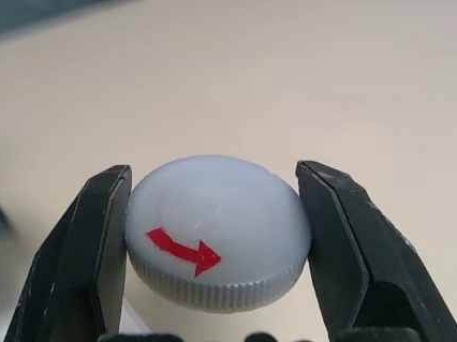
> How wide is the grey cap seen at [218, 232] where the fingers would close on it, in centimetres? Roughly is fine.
5 centimetres.
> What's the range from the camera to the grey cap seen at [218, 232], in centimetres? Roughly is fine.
11 centimetres.
